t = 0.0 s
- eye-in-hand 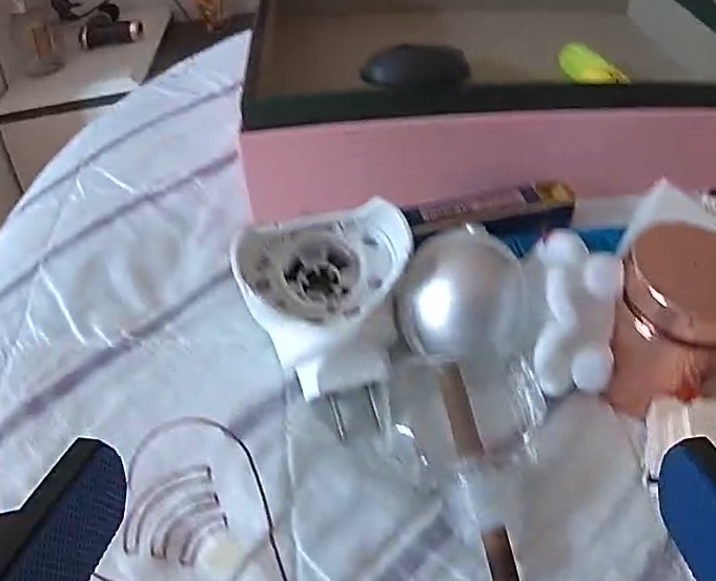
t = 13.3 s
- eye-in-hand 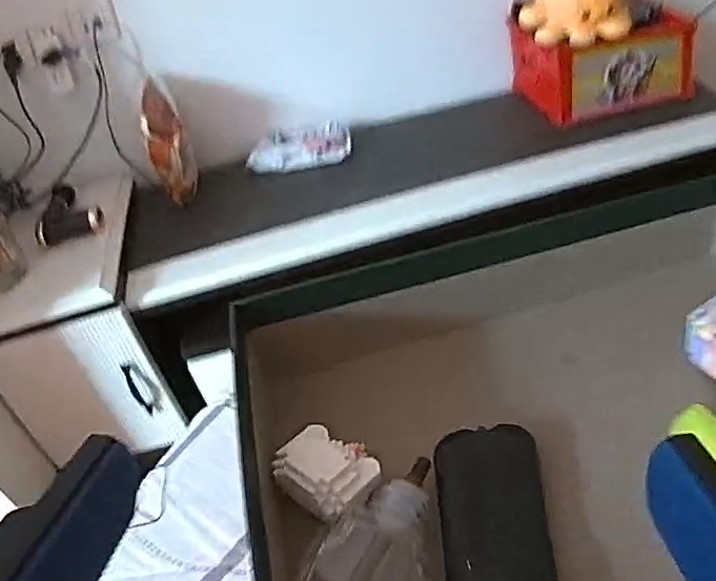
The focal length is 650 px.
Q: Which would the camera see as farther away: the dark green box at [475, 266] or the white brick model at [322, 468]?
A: dark green box
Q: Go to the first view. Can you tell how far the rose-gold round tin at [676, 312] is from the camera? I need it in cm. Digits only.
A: 17.0
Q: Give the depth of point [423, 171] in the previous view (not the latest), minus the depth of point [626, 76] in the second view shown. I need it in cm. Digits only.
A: -83.0
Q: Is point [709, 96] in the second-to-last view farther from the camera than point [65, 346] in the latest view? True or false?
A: false
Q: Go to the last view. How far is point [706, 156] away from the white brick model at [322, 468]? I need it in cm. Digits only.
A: 105.1
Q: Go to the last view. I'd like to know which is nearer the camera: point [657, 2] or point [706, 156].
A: point [706, 156]
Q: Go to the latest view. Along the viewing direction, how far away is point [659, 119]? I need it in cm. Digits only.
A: 110.2
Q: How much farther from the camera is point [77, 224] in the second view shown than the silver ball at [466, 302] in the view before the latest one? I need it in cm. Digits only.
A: 85.6
